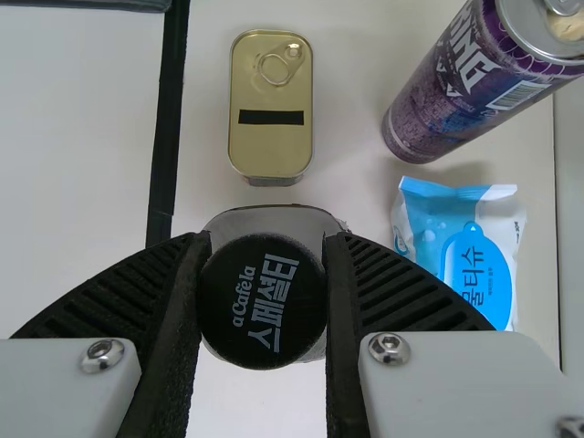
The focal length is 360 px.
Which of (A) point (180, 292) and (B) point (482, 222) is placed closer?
(A) point (180, 292)

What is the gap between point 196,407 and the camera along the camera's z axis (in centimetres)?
26.4

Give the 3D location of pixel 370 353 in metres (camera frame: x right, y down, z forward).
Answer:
(0.013, 0.023, 0.062)

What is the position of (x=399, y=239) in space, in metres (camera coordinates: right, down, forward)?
(0.076, 0.015, 0.257)

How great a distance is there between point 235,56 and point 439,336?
8.96 inches

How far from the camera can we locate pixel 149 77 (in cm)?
28.4

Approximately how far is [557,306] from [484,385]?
0.29 metres

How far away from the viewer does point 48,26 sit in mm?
285

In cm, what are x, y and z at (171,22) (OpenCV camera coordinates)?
(-9.9, -15.9, 28.8)

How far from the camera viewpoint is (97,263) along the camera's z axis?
0.27 metres

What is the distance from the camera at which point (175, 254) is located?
0.340ft

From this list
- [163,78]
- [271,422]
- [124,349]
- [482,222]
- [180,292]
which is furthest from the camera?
[163,78]

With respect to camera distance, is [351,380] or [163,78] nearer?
[351,380]

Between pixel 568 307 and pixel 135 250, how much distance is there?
1.111 feet

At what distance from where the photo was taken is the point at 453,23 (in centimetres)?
16.6

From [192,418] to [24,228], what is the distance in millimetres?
192

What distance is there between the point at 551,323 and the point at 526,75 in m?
0.22

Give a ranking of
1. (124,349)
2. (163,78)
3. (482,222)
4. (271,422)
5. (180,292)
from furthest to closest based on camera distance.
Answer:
1. (163,78)
2. (271,422)
3. (482,222)
4. (180,292)
5. (124,349)

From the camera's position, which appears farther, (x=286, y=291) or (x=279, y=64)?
(x=279, y=64)

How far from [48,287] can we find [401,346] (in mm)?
290

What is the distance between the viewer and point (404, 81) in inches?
11.45

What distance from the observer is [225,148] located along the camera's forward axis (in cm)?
28.1

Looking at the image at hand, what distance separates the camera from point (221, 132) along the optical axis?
0.925 feet
